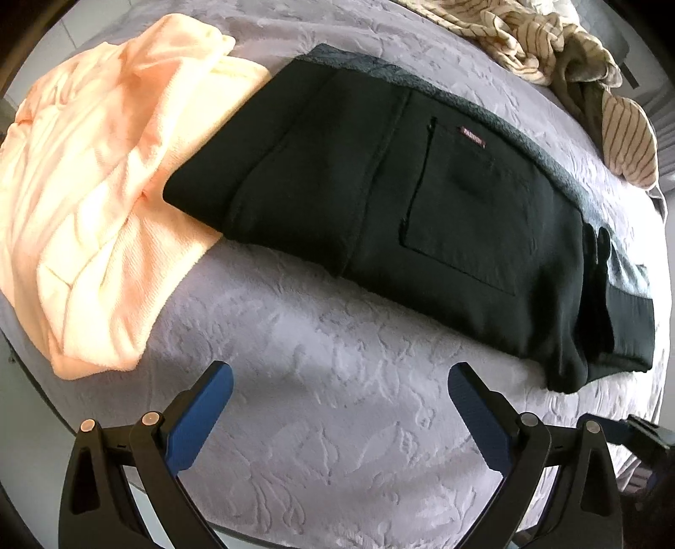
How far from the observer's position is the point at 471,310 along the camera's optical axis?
5.24 inches

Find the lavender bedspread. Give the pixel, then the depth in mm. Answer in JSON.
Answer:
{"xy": [320, 379], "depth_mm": 139}

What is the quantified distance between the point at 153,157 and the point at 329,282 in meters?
0.136

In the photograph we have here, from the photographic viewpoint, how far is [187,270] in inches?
5.06

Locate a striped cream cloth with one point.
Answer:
(570, 68)

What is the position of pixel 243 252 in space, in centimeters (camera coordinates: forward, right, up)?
(14.1, -5.6, 1.9)

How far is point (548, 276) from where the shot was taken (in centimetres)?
15.2

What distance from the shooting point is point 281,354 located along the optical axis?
0.138 metres

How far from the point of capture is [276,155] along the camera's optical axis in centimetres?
12.6

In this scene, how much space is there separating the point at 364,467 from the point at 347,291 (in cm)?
11.2

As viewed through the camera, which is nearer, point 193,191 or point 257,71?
point 193,191

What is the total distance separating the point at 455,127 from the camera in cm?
14.9

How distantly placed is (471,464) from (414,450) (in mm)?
56

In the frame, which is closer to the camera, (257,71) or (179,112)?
(179,112)

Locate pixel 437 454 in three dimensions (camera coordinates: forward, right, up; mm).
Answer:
(141, 66, -114)

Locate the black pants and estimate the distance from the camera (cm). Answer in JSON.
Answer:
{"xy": [380, 202], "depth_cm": 13.2}

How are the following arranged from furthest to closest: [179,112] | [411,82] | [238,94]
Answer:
1. [411,82]
2. [238,94]
3. [179,112]

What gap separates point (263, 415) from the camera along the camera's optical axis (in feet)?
0.431

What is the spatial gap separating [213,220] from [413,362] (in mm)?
139

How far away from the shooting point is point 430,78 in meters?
0.179
